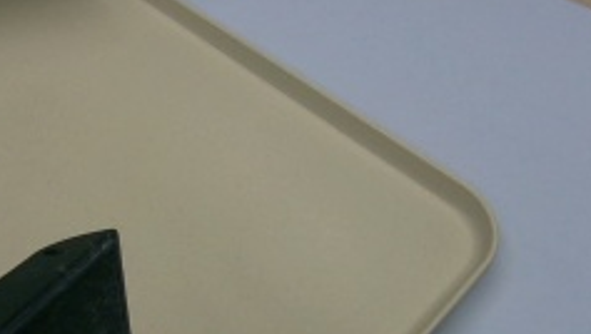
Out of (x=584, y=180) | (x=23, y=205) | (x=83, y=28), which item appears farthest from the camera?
(x=83, y=28)

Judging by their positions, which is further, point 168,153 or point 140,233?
point 168,153

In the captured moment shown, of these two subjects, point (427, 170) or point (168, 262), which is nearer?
point (168, 262)

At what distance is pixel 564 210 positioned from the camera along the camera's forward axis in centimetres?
26.3

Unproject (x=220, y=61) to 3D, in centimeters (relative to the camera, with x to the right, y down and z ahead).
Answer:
(-4.4, -6.2, 33.4)

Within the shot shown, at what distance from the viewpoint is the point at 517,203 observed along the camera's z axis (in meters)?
0.265

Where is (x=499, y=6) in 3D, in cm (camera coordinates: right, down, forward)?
(14.8, -11.5, 39.1)

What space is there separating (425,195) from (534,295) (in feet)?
0.228

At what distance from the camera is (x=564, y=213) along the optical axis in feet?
0.859

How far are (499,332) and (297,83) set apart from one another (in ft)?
0.559

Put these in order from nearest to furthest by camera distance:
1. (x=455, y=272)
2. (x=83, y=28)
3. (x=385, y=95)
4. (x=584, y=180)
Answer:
(x=455, y=272) < (x=584, y=180) < (x=385, y=95) < (x=83, y=28)

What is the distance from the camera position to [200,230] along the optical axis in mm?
249

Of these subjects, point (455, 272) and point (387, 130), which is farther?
point (387, 130)

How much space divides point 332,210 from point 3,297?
19.5cm

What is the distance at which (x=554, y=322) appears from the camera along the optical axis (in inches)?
8.65

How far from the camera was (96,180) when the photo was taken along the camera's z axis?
10.53 inches

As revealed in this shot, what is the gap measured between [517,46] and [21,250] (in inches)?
12.36

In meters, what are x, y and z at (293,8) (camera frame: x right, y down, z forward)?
(-0.001, -0.107, 0.381)

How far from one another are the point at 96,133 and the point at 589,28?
0.329m

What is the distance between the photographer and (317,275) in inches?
9.17

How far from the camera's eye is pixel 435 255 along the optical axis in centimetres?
24.1

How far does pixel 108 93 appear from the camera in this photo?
0.311 meters

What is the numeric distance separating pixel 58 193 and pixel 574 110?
28.6 centimetres
